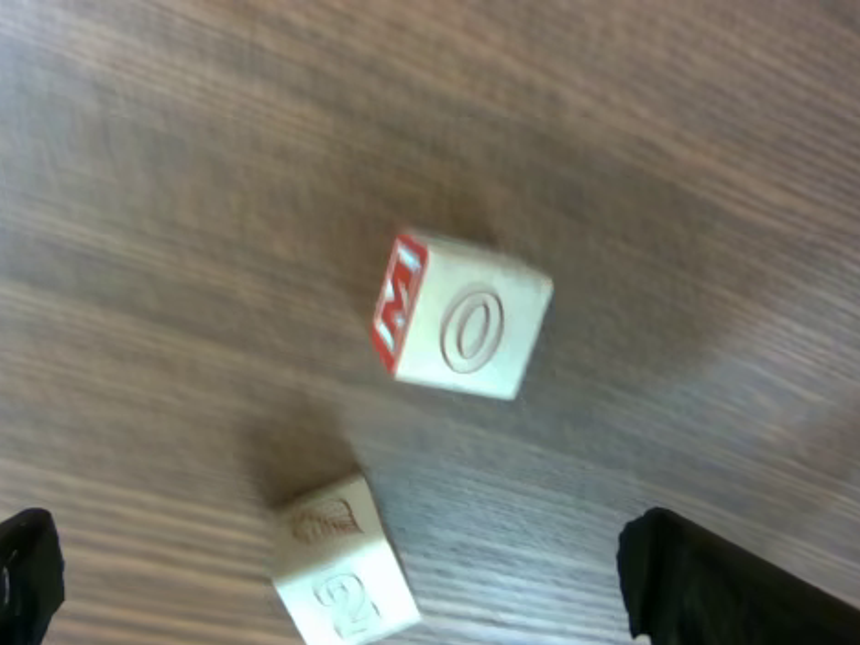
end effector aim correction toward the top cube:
Right by 2.5 cm; up by 2.1 cm
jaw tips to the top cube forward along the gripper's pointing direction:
4.6 cm
